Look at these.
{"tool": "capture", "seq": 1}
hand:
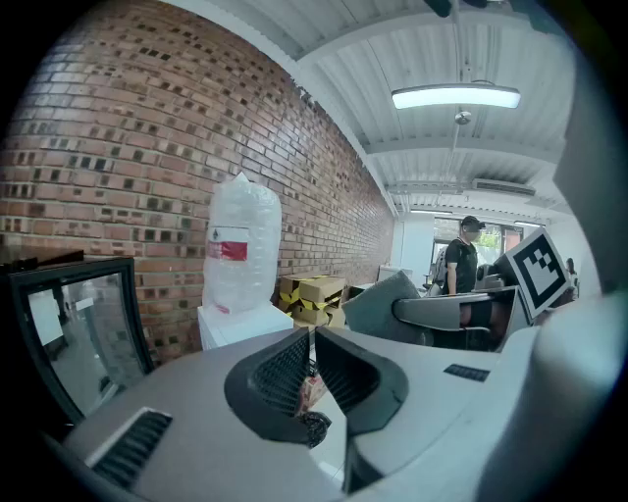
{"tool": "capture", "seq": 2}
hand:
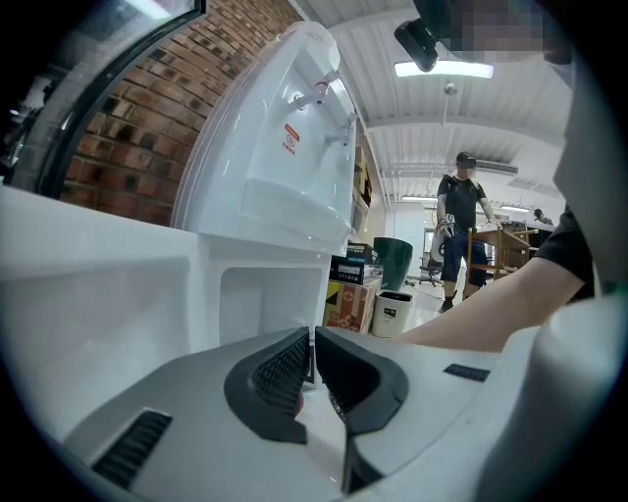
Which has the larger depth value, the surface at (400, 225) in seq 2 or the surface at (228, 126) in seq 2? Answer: the surface at (400, 225) in seq 2
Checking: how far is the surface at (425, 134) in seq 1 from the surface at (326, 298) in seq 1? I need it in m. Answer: 2.60 m
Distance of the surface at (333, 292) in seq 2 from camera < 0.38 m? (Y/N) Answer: N
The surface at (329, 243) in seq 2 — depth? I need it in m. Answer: 0.25 m
